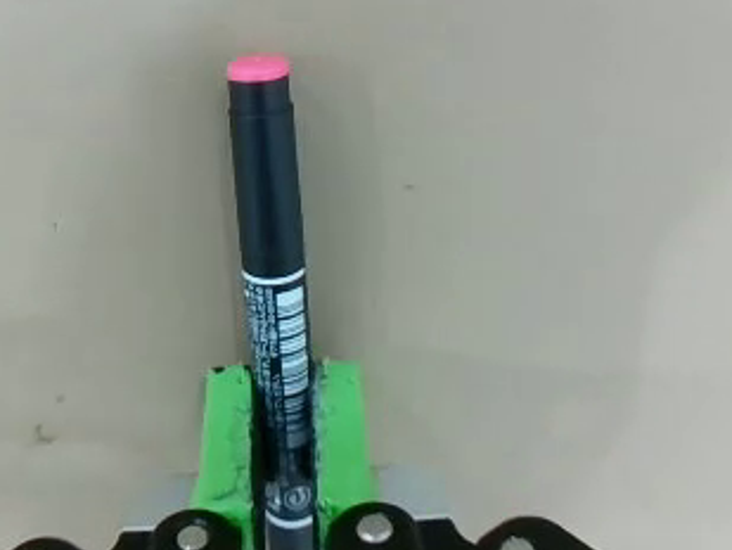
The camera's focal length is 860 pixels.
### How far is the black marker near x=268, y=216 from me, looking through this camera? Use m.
Around 0.12 meters.

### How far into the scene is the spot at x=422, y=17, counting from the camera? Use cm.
Around 13 centimeters.

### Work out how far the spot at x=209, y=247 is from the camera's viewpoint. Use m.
Around 0.14 meters.

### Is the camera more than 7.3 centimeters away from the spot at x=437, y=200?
Yes.

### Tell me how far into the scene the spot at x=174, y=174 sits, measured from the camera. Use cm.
Around 14 centimeters.

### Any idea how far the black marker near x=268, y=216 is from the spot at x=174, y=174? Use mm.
Around 22 millimeters.

